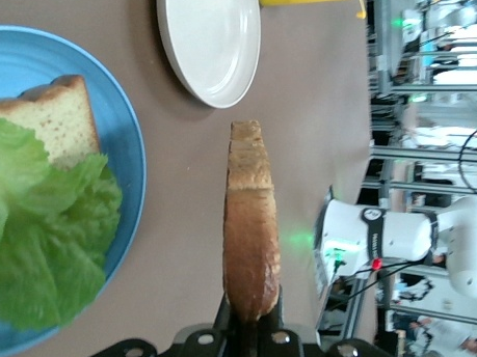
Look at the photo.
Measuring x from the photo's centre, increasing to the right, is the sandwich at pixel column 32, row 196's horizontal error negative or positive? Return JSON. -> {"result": "negative"}
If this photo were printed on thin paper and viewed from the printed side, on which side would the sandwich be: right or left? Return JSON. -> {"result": "left"}
